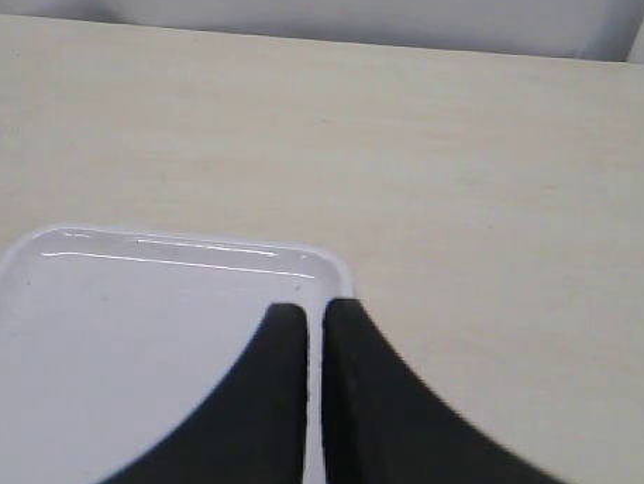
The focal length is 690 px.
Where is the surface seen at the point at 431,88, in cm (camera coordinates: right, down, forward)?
(9.6, -13.4, 60.4)

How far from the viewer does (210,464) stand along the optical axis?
0.225ft

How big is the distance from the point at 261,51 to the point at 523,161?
0.262 meters

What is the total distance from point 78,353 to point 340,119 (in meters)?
0.283

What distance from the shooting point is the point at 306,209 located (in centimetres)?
45.9

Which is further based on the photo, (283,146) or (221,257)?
(283,146)

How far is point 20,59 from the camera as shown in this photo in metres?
0.591

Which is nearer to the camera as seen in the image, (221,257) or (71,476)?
(71,476)

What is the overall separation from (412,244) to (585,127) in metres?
0.225

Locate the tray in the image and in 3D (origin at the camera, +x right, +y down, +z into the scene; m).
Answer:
(96,360), at (-0.117, 0.061, 0.361)

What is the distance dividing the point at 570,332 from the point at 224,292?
0.637 feet

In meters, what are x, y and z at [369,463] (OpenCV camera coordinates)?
(0.005, 0.021, 0.069)

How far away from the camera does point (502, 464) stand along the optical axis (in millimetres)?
69

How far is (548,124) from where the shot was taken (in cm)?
57.1

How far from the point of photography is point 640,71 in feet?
2.167

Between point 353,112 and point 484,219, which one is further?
point 353,112

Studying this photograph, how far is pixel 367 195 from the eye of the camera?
47.6 centimetres

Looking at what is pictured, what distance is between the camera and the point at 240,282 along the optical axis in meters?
0.408
